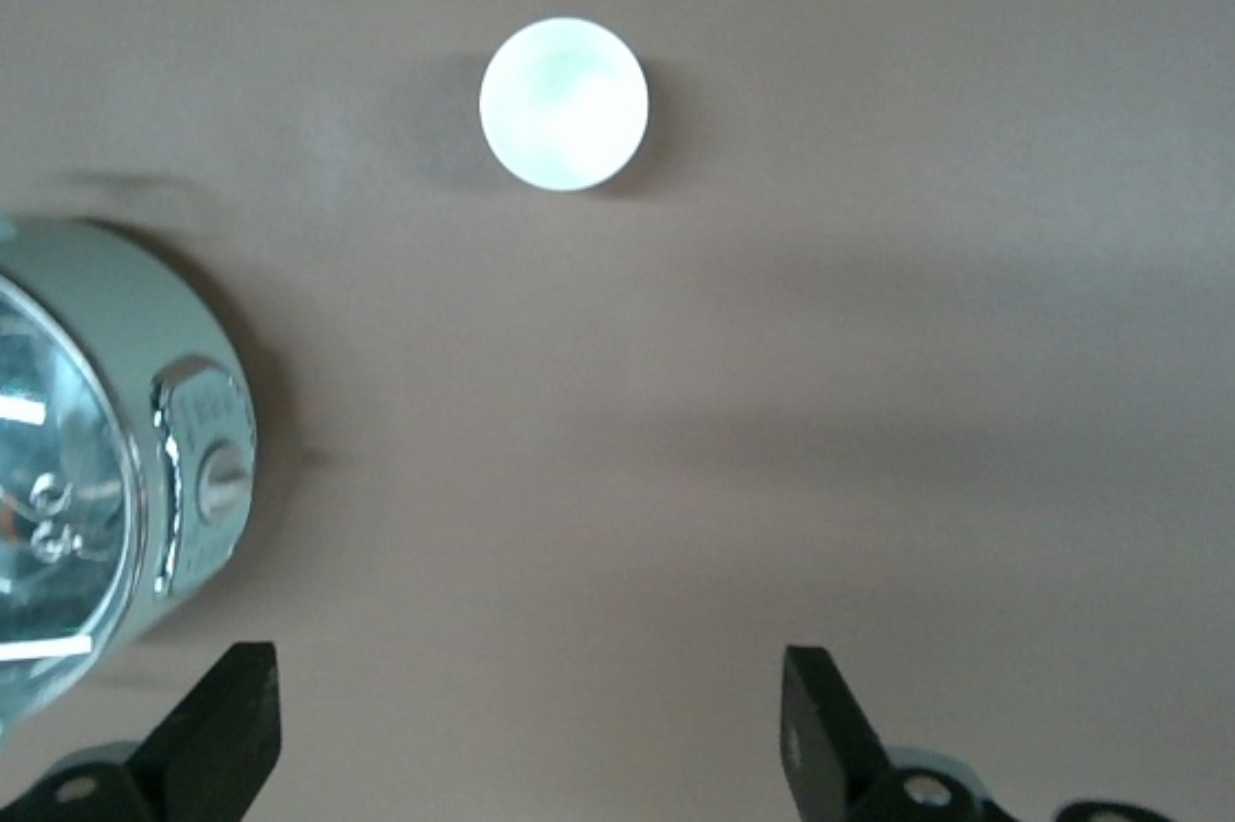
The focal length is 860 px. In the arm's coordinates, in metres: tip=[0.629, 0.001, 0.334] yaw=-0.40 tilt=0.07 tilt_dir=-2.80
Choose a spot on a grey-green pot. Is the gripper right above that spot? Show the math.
Grey-green pot: at (25, 469)
Going straight down, the gripper lands at: (598, 394)
Offset right in the picture ≈ -0.314 m
Offset up in the picture ≈ -0.031 m
Picture right, in the arm's axes = (cos(yaw), sin(yaw)) = (cos(-0.40), sin(-0.40)) = (0.921, -0.389)
Picture up, in the arm's axes = (-sin(yaw), cos(yaw)) = (0.389, 0.921)
Move = offset right * picture right + offset up * picture up = -0.314 * (0.921, -0.389) + (-0.031) * (0.389, 0.921) = (-0.301, 0.094) m
Goal = tip + move = (0.629, 0.001) + (-0.301, 0.094) = (0.328, 0.095) m
Length of the move = sqrt((-0.301)^2 + 0.094^2) = 0.315 m
Lined up (within 0.02 m)? 0.315 >= 0.02, so no
